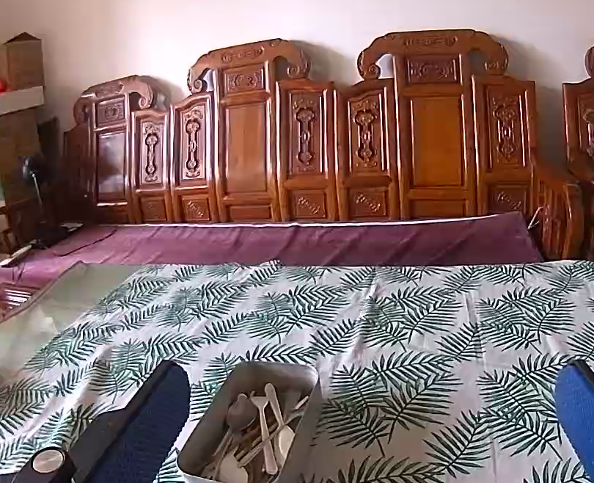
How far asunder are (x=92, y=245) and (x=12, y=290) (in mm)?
411

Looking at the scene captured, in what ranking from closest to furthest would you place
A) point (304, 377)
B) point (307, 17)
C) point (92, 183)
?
point (304, 377), point (307, 17), point (92, 183)

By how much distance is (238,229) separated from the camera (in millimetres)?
1643

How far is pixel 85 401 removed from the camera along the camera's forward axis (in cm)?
63.0

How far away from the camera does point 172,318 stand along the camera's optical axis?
857 mm

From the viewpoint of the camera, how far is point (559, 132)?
4.447 ft

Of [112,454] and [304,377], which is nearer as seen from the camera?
[112,454]

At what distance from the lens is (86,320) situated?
891mm

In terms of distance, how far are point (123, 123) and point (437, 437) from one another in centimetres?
187.2

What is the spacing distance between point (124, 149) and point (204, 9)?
2.315ft

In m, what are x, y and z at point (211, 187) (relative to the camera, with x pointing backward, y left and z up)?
(-1.776, 0.343, 0.212)

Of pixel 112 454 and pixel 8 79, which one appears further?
pixel 8 79

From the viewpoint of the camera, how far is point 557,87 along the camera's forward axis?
1313 mm

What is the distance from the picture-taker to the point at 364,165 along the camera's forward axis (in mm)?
1554

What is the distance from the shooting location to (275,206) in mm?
1690

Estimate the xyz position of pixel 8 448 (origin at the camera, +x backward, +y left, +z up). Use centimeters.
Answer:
(-52.9, 45.1, -30.3)

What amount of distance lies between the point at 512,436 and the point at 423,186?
1135 mm

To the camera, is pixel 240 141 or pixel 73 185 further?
pixel 73 185

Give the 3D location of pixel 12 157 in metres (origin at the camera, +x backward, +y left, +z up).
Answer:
(-1.852, 1.400, 0.393)

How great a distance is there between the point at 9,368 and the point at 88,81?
1644mm

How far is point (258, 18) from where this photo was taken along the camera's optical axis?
1599 millimetres

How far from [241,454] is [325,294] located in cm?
41.4

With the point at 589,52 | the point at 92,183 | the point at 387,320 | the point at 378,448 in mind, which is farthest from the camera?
the point at 92,183
